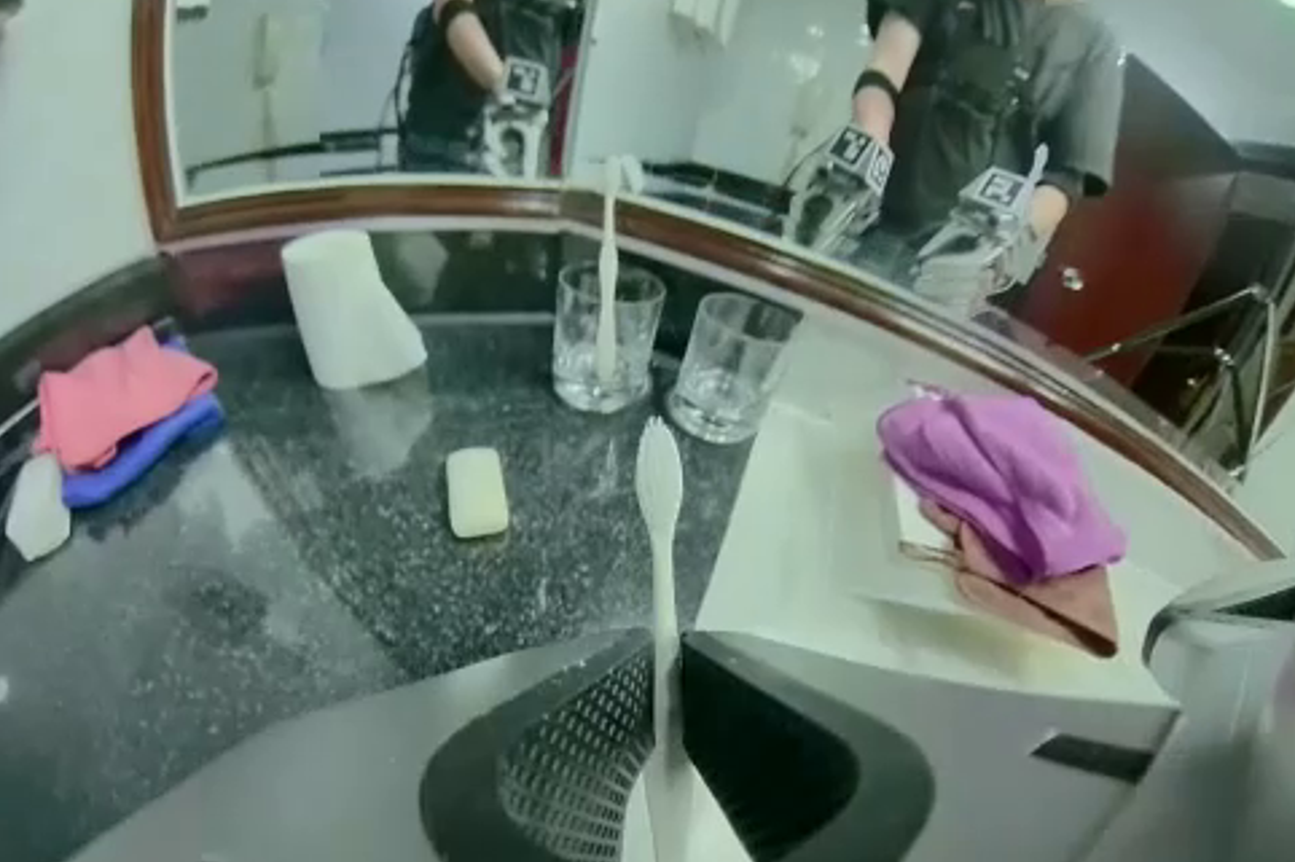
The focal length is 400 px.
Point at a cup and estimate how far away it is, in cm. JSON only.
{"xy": [737, 347], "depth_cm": 26.6}
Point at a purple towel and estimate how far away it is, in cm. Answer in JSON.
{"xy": [1000, 463], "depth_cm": 20.5}
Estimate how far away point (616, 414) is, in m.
0.313
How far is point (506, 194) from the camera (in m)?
0.312
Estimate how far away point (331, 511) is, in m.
0.191
